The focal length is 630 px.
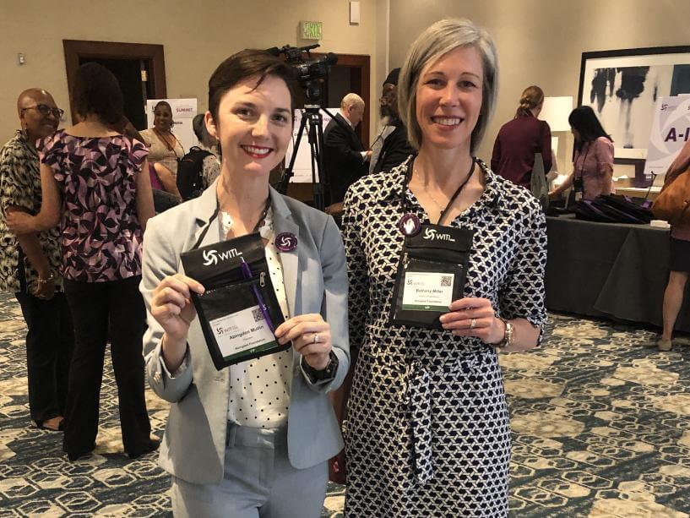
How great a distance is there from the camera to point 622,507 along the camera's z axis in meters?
2.44

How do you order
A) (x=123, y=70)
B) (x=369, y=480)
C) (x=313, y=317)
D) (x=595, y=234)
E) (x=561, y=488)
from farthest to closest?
(x=123, y=70), (x=595, y=234), (x=561, y=488), (x=369, y=480), (x=313, y=317)

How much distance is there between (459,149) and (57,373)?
2608 mm

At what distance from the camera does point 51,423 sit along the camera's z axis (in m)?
3.10

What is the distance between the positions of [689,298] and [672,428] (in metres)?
1.49

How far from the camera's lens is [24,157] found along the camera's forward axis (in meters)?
2.74

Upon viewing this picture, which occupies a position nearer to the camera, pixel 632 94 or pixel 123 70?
pixel 632 94

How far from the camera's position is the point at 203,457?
1.11m

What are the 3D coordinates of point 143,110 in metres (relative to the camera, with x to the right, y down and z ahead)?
(-2.91, -2.15, 9.17)

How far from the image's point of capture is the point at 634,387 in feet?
11.8

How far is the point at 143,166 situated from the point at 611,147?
3.94m

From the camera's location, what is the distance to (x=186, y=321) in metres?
1.05

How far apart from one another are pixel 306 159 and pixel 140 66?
12.1ft

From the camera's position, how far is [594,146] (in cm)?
511

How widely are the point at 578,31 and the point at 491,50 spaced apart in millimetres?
6349

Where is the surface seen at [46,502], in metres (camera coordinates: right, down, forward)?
(-1.18, 0.96, 2.49)

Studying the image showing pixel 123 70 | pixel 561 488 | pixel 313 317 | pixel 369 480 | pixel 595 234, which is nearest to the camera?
pixel 313 317

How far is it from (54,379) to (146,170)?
4.05 feet

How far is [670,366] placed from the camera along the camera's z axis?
3.90m

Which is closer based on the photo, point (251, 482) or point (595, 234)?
point (251, 482)

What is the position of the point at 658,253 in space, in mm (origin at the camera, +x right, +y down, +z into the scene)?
(2148, -35, 4348)

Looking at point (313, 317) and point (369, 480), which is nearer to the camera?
point (313, 317)

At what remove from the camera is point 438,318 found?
1.19 meters
